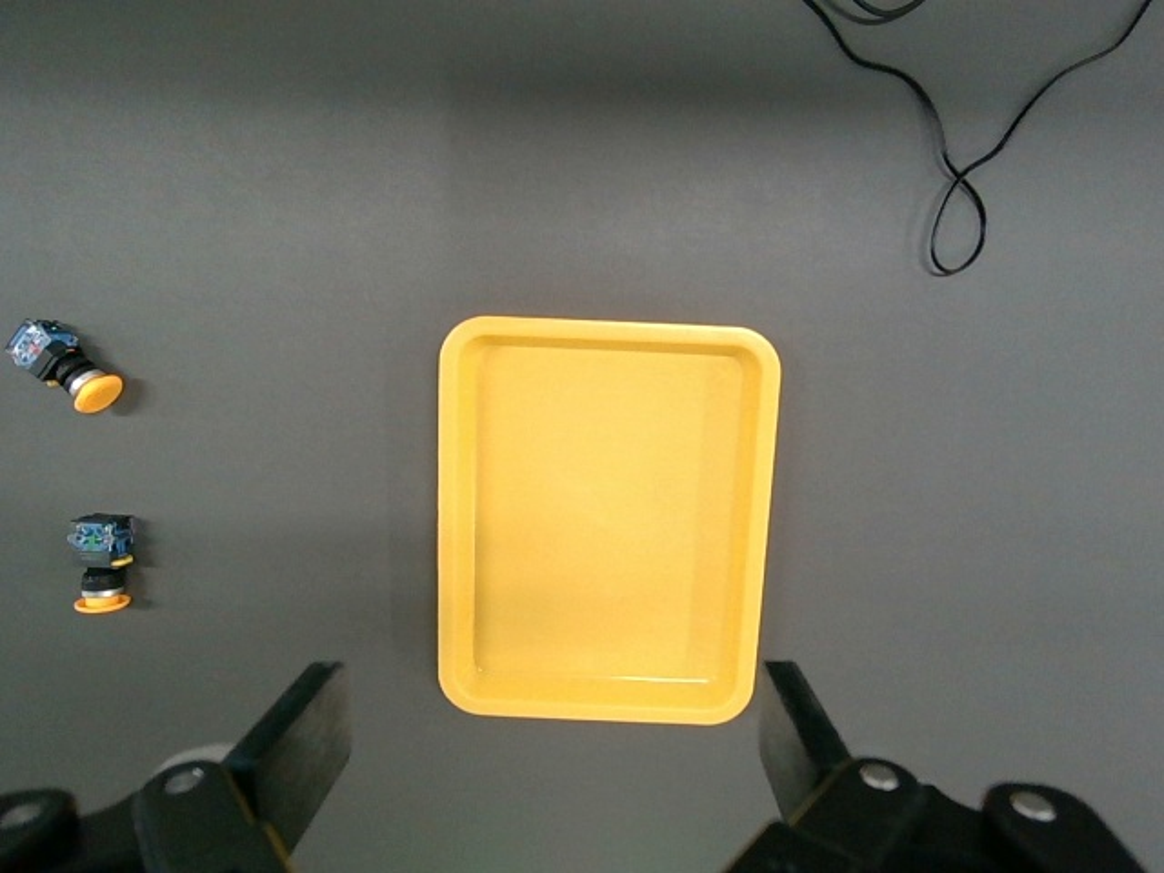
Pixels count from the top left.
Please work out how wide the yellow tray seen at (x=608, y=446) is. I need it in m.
My estimate is 0.262 m.
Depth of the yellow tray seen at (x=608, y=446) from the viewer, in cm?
I'd say 58.1 cm.
